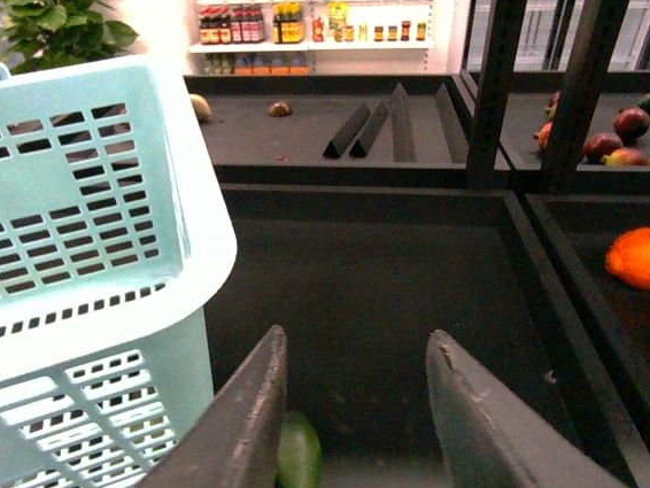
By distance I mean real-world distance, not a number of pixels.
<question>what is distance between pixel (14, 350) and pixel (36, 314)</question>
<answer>31.2 centimetres</answer>
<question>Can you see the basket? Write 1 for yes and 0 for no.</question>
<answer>1</answer>
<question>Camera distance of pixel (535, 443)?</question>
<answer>6.7 centimetres</answer>
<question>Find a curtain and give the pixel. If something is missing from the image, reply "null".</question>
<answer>null</answer>
